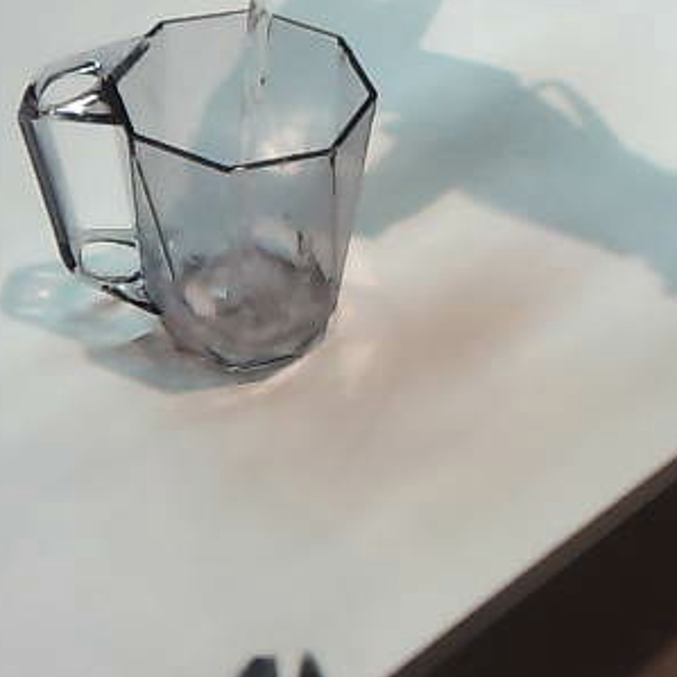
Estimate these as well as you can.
To bring the mug to the middle of the view, should the viewport pan left or right? -> left
If the arm reached for the image centre instead of the mug, which way would it be off from the mug, left or right? -> right
